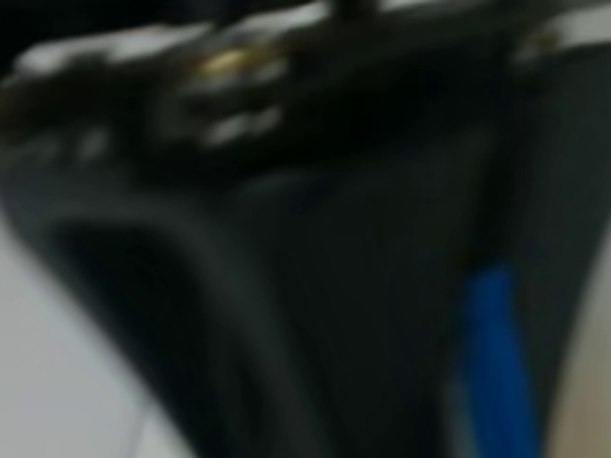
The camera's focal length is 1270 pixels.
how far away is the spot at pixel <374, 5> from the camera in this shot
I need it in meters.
approx. 0.124 m

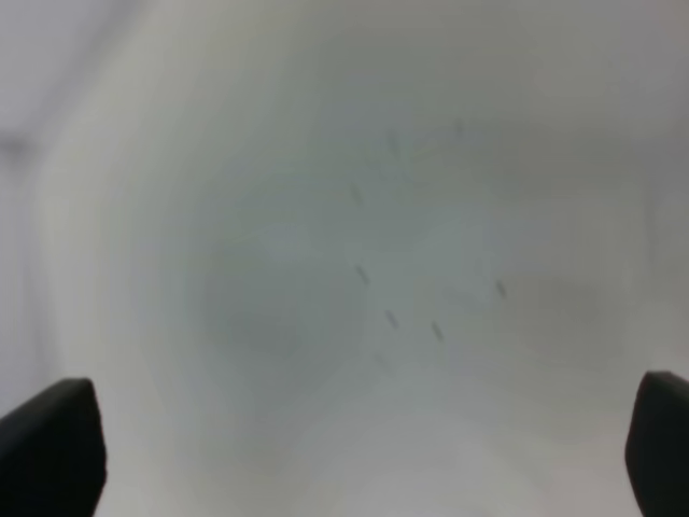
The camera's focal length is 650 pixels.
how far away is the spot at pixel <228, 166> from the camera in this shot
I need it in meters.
approx. 0.384 m

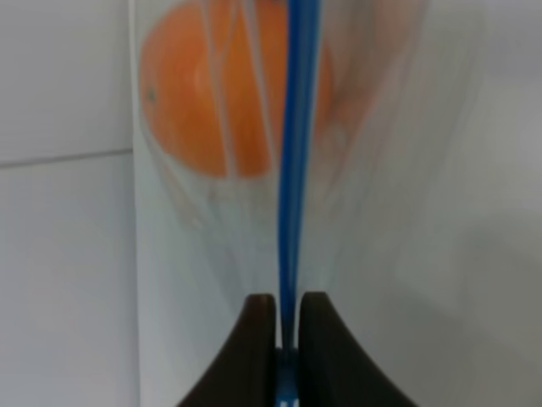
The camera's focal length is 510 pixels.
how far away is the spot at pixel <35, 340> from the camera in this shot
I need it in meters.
approx. 0.532 m

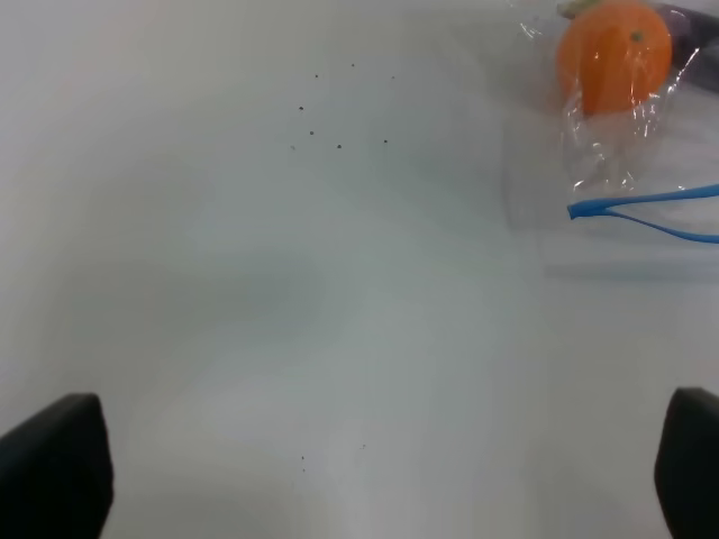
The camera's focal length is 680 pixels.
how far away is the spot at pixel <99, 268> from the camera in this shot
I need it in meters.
approx. 0.425 m

